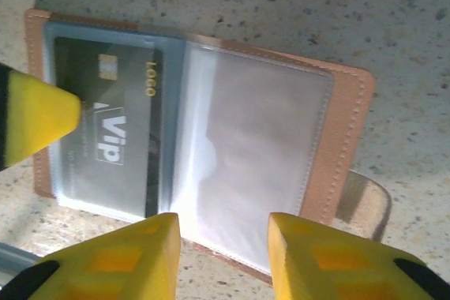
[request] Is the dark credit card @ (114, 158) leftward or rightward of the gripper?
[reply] Should be left.
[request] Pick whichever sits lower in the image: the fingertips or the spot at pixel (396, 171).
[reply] The fingertips are lower in the image.
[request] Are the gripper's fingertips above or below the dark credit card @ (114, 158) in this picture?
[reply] The gripper's fingertips appear below the dark credit card @ (114, 158) in the picture.
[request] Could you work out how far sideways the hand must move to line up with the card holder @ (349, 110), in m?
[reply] It comes to 0.050 m to the right.
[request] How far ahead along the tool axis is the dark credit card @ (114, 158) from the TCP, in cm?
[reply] The dark credit card @ (114, 158) is 5.6 cm ahead.
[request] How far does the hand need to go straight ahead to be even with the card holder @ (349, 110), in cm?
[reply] 4.2 cm in the pointing direction.
